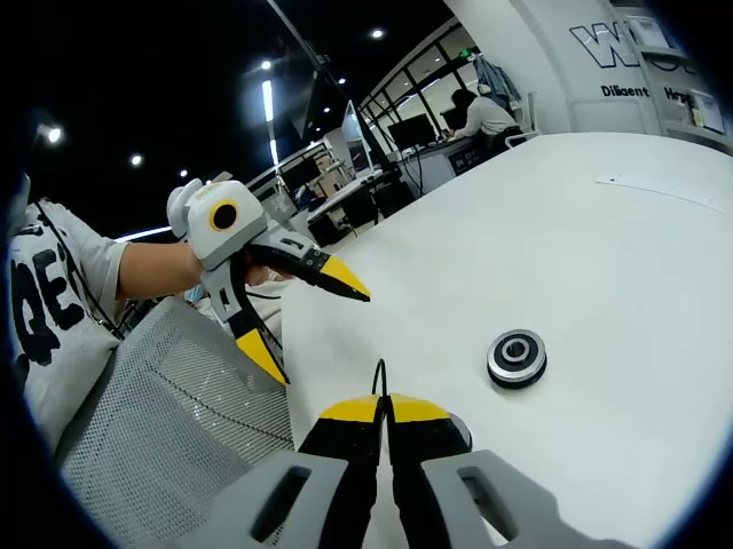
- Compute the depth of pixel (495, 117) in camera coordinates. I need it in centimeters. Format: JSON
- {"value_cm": 142.7}
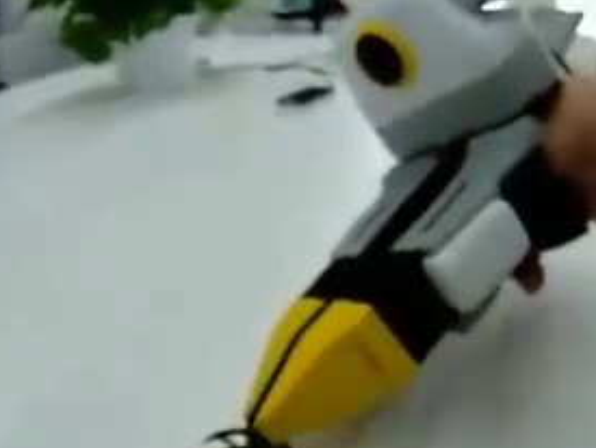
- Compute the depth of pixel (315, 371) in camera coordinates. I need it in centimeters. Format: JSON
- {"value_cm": 13.0}
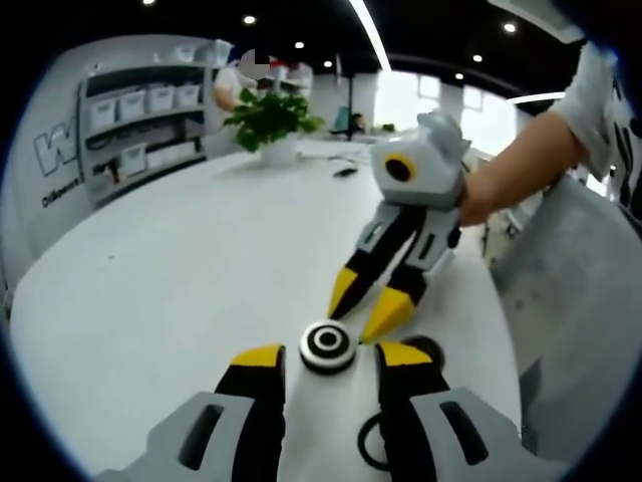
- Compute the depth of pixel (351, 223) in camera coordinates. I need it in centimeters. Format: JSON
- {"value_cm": 34.5}
